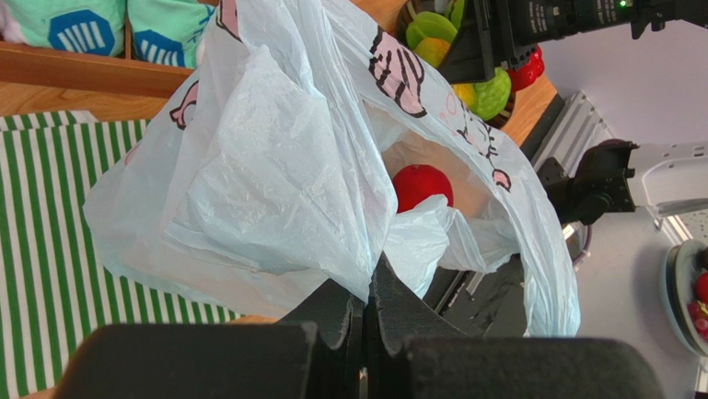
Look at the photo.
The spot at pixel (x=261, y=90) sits 0.12 meters from the camera.
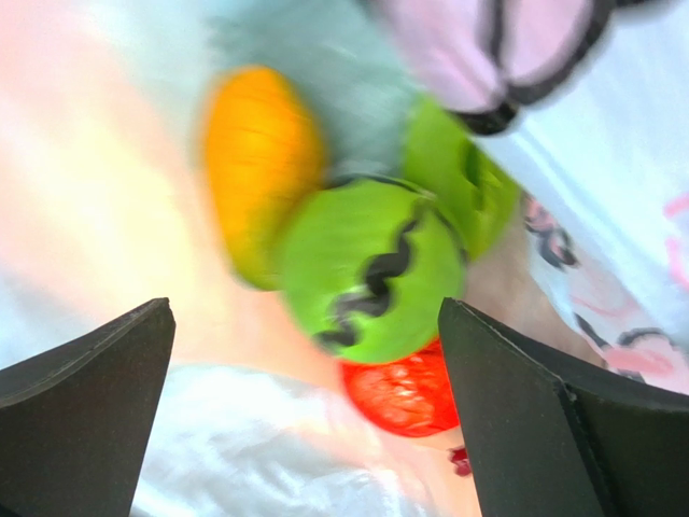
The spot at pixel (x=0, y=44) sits 0.26 meters from the camera.
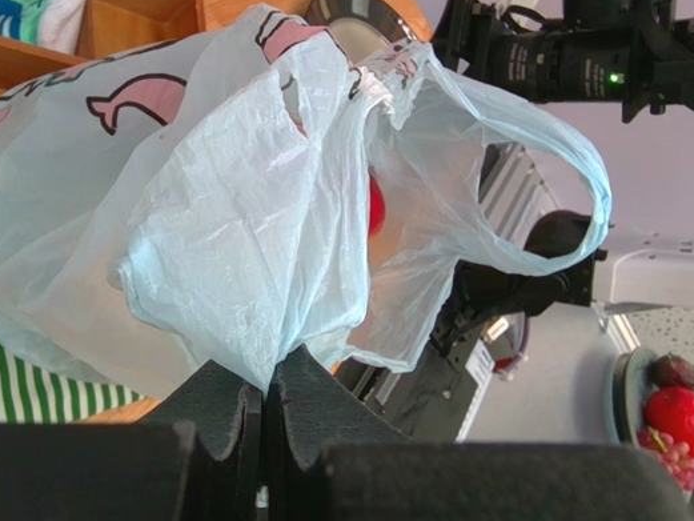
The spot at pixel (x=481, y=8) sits 0.49 meters from the camera.
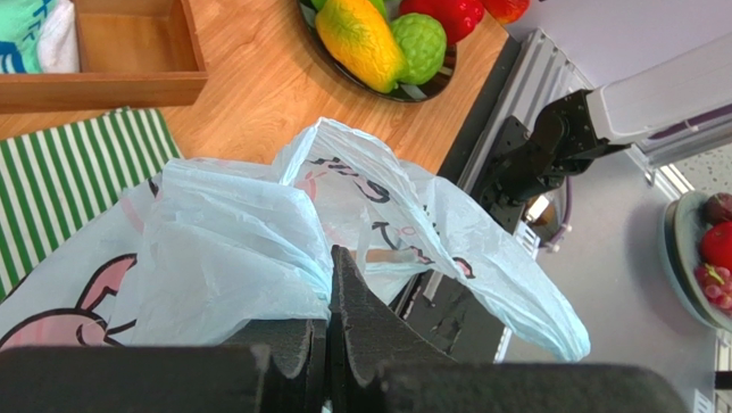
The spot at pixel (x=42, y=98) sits 0.34 meters from the camera.
